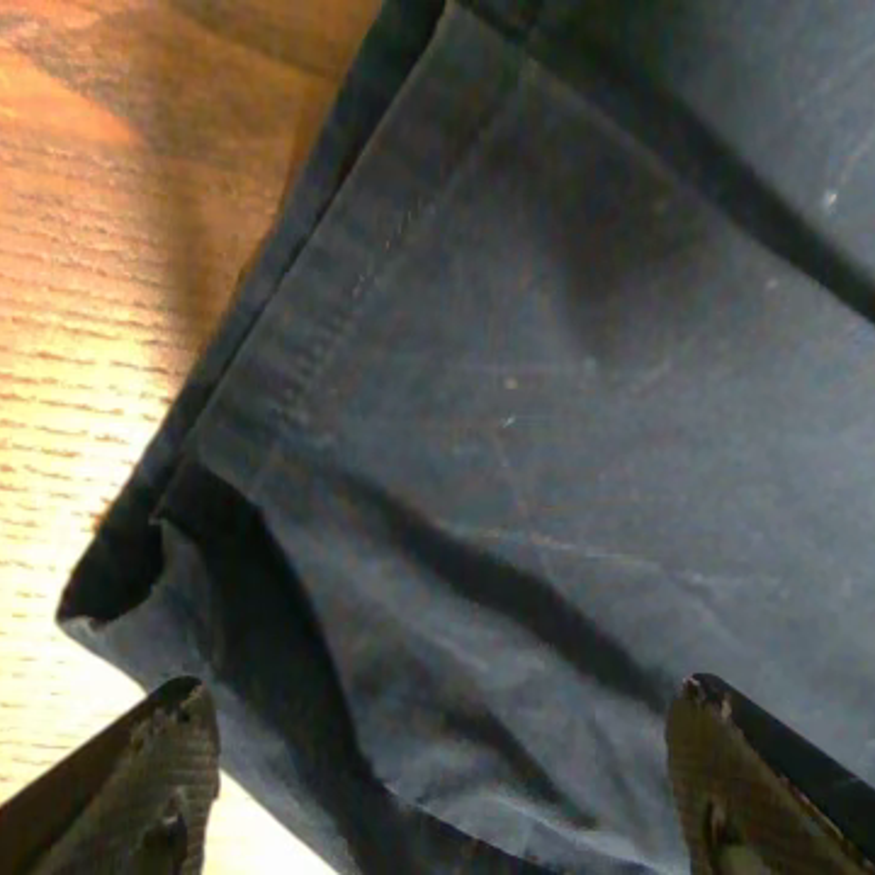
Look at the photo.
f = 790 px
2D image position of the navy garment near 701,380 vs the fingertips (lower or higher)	higher
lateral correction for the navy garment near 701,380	right
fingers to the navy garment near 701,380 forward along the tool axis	6.3 cm
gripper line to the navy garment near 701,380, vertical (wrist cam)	up by 1.9 cm
